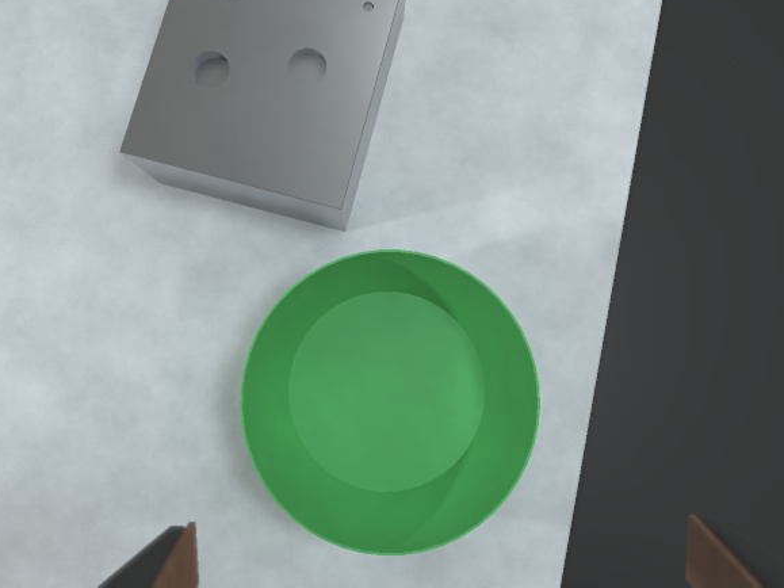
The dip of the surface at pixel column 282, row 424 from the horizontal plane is 68 deg.
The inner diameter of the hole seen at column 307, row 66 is 2.5 centimeters.
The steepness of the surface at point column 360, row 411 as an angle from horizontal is 0 deg.
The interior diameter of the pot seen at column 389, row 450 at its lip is 17.7 centimeters.
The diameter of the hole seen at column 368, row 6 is 0.7 centimeters.
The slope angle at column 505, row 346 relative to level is 75 deg.
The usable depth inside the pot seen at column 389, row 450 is 6.9 centimeters.
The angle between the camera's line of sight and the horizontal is 85 deg.
